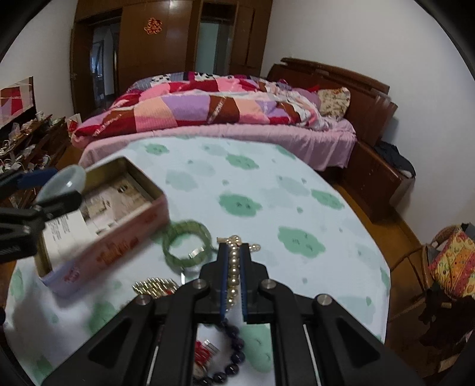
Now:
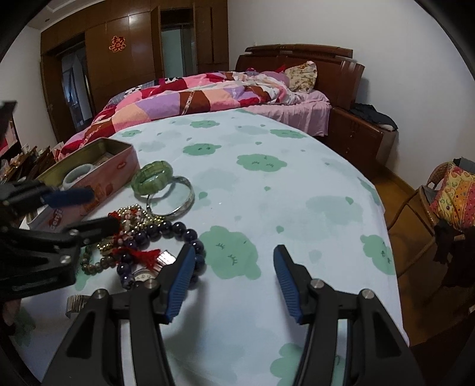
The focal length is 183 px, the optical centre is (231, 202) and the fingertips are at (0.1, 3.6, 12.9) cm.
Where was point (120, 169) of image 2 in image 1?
[148, 222]
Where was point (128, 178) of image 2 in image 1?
[156, 229]
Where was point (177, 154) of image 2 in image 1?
[212, 205]
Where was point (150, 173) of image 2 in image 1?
[182, 230]
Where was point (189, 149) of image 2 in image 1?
[226, 201]
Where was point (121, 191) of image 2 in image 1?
[148, 247]
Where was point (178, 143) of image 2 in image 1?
[212, 186]
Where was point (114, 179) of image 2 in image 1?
[140, 232]
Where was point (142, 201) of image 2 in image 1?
[175, 271]
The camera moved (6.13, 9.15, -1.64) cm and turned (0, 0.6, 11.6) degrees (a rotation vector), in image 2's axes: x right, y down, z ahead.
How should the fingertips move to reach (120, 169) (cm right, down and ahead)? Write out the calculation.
In image 1: (148, 222)
Lens distortion: too large to triangulate
Depth by eye ≈ 22.0 cm
Right of the camera ≈ -15.7 cm
Down from the camera ≈ -4.7 cm
From the fingertips = (right, down, depth) − fingertips = (-15.7, -4.7, 22.0) − (0.1, 3.6, 12.9) = (-15.8, -8.3, 9.1) cm
Between the fingers? no
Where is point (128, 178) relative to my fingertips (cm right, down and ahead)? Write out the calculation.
In image 1: (156, 229)
Lens distortion: too large to triangulate
Depth by eye ≈ 23.9 cm
Right of the camera ≈ -15.3 cm
Down from the camera ≈ -3.6 cm
From the fingertips = (right, down, depth) − fingertips = (-15.3, -3.6, 23.9) − (0.1, 3.6, 12.9) = (-15.4, -7.2, 11.0) cm
Between the fingers? no
